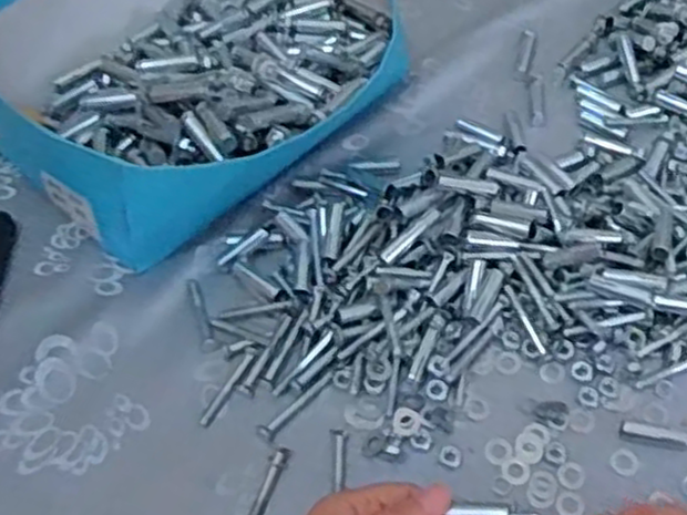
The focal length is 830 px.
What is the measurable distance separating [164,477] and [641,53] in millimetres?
486

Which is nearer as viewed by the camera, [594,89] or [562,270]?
[562,270]

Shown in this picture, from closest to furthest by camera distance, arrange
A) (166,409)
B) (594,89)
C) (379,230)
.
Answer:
(166,409) < (379,230) < (594,89)

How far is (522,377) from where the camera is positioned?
1.703 ft

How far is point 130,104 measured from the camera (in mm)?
589

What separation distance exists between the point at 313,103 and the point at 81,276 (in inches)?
7.72

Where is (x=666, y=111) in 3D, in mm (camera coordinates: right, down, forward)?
(253, -115, 634)

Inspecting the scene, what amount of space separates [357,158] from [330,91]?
0.065 meters

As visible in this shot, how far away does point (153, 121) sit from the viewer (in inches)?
22.41

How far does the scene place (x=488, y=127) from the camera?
24.95 inches

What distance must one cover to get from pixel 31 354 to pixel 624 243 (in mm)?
389

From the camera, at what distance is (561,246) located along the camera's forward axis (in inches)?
21.15

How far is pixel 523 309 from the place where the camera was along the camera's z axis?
1.746 ft

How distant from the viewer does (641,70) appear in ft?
2.173

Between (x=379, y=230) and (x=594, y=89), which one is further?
(x=594, y=89)

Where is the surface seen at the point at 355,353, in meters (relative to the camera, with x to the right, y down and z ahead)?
(0.008, 0.060, 0.519)

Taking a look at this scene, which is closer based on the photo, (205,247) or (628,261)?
(628,261)

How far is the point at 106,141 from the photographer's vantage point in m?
0.601

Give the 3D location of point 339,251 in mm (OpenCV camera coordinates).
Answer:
(-2, -4, 559)

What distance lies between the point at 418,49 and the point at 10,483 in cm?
44.5

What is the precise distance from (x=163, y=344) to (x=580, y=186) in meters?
0.307

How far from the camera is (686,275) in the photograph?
0.525 m

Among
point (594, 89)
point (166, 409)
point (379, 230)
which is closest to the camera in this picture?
point (166, 409)
